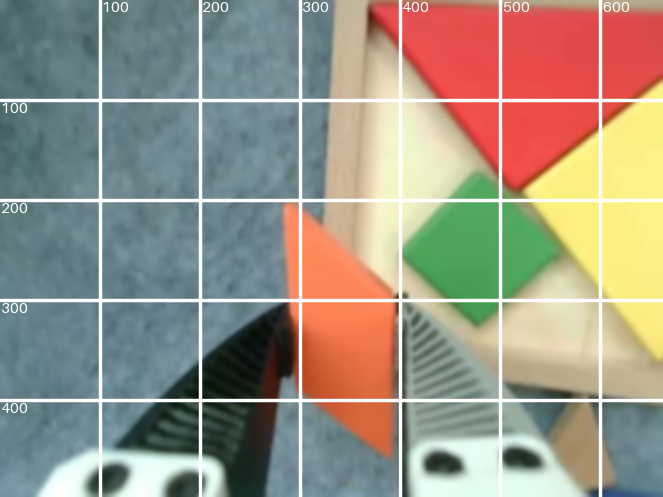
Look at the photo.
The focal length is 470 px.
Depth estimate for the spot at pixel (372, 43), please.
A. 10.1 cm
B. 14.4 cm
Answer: B.
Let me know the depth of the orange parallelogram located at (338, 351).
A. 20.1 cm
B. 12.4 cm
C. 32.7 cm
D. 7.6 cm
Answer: B.
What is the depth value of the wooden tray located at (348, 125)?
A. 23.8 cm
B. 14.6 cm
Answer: B.
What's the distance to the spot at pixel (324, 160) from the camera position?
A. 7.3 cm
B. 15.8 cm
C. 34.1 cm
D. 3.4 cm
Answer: B.
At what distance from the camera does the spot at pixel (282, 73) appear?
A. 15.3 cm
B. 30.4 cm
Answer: A.
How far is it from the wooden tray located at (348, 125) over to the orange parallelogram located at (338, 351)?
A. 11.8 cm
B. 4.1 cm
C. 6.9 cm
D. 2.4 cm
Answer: C.
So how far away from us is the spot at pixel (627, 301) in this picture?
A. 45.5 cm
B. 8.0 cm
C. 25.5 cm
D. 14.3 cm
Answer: D.
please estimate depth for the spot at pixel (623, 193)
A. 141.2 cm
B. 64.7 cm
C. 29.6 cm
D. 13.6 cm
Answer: D.
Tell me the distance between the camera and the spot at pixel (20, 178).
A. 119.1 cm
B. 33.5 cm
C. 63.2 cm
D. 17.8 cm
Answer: D.
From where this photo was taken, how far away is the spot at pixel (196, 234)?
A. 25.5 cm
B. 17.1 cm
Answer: B.
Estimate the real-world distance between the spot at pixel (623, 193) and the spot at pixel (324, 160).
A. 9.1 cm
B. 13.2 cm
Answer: A.
